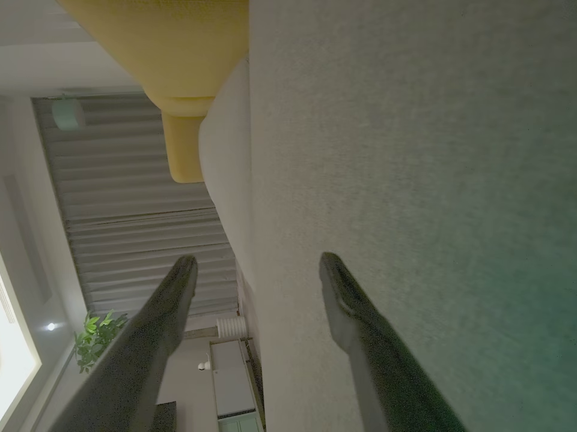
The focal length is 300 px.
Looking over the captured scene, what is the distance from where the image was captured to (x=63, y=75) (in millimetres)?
2172

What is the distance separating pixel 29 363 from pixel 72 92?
113.32 inches

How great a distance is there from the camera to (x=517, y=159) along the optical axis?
83 mm

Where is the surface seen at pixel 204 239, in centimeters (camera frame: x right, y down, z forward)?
(-112.9, 31.1, 388.3)

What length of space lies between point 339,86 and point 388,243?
3.22 inches

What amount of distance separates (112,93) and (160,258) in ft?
6.672

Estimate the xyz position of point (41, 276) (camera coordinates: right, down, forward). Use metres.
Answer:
(-2.929, 0.707, 3.134)

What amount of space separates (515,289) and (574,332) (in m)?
0.016

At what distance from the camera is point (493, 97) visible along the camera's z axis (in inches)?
3.43

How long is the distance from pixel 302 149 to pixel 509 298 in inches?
5.68

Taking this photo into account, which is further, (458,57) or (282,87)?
(282,87)

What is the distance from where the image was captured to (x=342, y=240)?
0.163m

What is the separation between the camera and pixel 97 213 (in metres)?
3.399

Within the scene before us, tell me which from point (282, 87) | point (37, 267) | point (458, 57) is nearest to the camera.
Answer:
point (458, 57)

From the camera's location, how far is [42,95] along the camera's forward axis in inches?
114.14

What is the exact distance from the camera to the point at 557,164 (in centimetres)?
7.5

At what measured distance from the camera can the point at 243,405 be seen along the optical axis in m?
2.318

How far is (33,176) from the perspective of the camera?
10.077 feet

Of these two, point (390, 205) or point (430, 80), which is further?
point (390, 205)

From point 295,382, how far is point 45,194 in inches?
159.91

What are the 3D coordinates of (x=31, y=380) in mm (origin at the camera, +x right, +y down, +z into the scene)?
(-2589, 1655, 2533)

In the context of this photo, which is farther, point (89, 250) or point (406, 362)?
point (89, 250)

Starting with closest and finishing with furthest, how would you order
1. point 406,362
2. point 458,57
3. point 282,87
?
point 406,362 → point 458,57 → point 282,87
